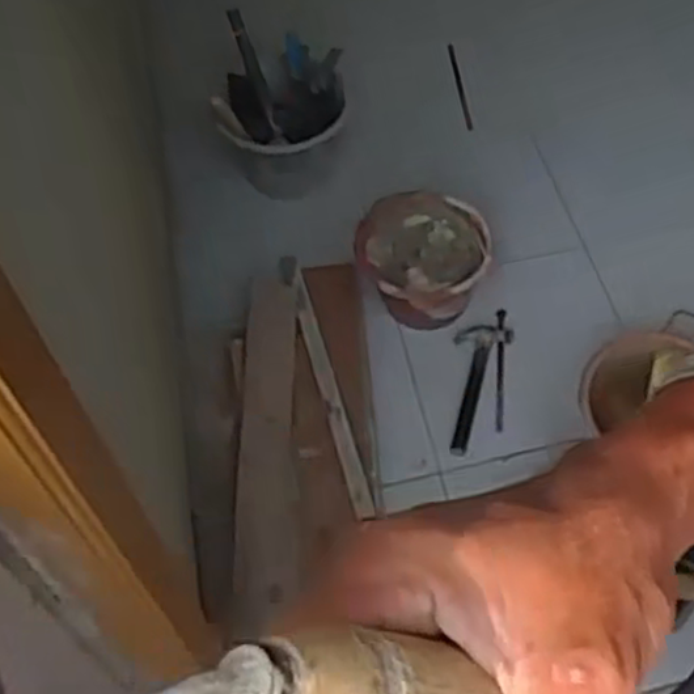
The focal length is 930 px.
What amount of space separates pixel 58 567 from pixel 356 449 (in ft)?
3.051

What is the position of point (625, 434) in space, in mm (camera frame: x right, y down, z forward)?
(90, 28, 296)

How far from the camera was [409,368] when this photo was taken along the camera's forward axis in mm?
1670

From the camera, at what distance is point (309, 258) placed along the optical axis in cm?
206.0

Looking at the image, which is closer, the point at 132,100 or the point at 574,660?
the point at 574,660

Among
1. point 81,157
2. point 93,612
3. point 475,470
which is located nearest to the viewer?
point 93,612

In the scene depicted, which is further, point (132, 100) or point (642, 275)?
point (642, 275)

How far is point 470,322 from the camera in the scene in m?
1.728

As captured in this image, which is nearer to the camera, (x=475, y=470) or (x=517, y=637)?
(x=517, y=637)

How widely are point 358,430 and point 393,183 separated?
63.2 centimetres

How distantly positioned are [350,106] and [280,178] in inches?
8.21

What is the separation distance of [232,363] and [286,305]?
165mm

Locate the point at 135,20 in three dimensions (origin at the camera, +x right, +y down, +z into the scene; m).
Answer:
(-0.376, -0.581, 1.633)

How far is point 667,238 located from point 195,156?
0.981 meters

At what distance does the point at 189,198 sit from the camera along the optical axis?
73.67 inches

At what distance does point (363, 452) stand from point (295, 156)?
64.8 centimetres

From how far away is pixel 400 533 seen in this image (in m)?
0.245

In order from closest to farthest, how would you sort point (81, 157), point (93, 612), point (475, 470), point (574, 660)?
point (574, 660)
point (93, 612)
point (475, 470)
point (81, 157)

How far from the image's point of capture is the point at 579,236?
6.088ft

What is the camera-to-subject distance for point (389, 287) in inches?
63.16

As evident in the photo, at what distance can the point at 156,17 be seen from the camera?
1.667m

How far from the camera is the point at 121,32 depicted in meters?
1.639

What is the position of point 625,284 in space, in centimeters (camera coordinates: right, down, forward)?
(56.8, -12.6, 185.0)
